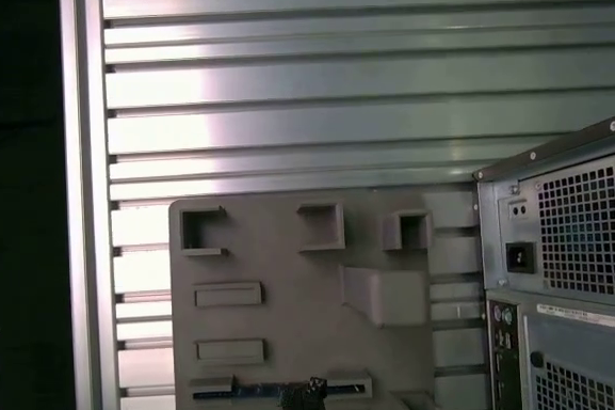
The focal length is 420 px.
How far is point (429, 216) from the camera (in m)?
0.321
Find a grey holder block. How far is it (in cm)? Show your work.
Location: (390, 299)
Opposite edges: (384, 270), (384, 327)
Apparent span = 327 - 270 = 57 px
Physical span: about 2.9 cm
Distance from the camera = focal length * physical span / apparent span = 420 * 2.9 / 57 = 21.4 cm
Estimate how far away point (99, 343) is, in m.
0.359
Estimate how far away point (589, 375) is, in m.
0.242
